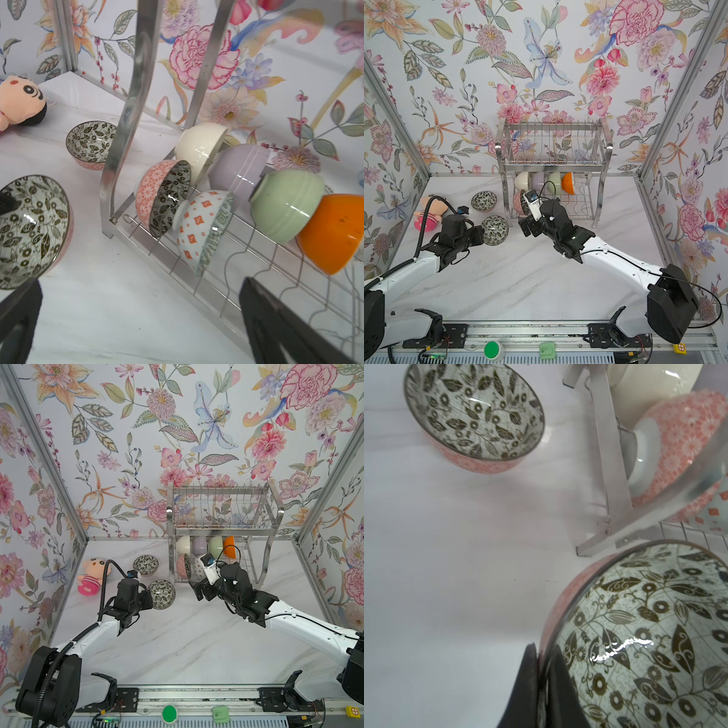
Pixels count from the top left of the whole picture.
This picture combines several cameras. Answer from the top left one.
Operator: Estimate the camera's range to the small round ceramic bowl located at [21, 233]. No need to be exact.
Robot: Estimated at 24 cm.
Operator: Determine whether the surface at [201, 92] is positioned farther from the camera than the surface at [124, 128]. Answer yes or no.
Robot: yes
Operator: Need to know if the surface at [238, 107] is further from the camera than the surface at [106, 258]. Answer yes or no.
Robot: yes
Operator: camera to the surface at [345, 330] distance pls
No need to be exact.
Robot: The surface at [345, 330] sits about 36 cm away.
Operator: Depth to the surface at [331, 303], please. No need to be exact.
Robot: Roughly 38 cm from the viewpoint.
